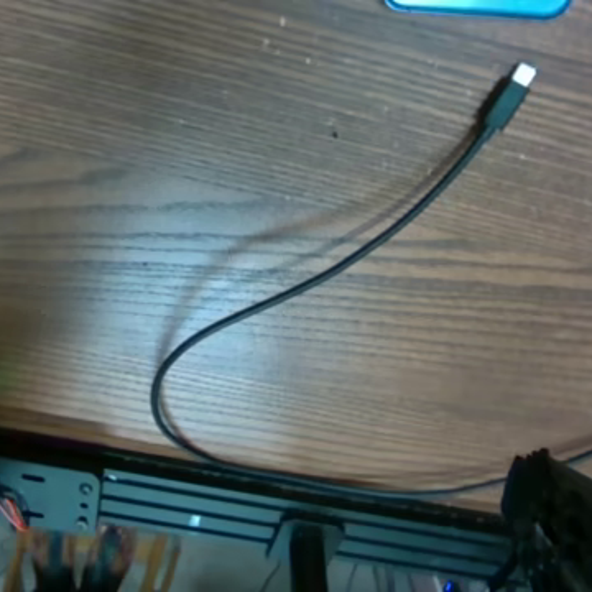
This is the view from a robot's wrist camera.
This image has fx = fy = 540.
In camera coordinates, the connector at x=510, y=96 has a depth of 232 millimeters.
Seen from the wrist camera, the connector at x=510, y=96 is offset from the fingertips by 124 millimeters to the right.
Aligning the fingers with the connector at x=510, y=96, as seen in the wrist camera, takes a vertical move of 49 millimeters up.
